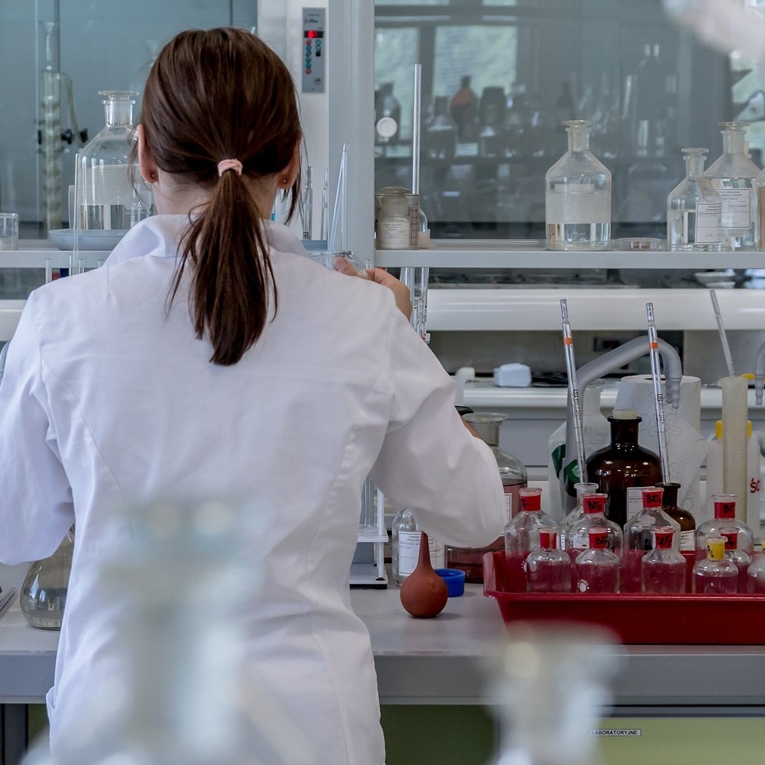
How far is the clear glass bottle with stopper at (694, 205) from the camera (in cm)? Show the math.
Endpoints: (695, 147), (694, 250)
Real size ≈ 18.2 cm
Size in the image = √((695 - 694)² + (250 - 147)²) = 103 px
Focal length ≈ 1370 px
Distance from the camera = focal length · real size / size in the image = 1370 · 18.2 / 103 = 242.1 cm
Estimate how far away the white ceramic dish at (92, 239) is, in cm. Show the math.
Endpoints: (48, 236), (123, 237)
Real size ≈ 12.5 cm
Size in the image = √((123 - 48)² + (237 - 236)²) = 75 px
Distance from the camera = focal length · real size / size in the image = 1370 · 12.5 / 75 = 228.3 cm
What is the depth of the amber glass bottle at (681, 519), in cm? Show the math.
Endpoints: (665, 482), (693, 549)
Real size ≈ 11.6 cm
Size in the image = √((693 - 665)² + (549 - 482)²) = 73 px
Distance from the camera = focal length · real size / size in the image = 1370 · 11.6 / 73 = 217.7 cm
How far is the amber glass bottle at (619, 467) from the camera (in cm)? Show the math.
Endpoints: (629, 409), (622, 526)
Real size ≈ 19.2 cm
Size in the image = √((629 - 622)² + (526 - 409)²) = 117 px
Distance from the camera = focal length · real size / size in the image = 1370 · 19.2 / 117 = 224.8 cm
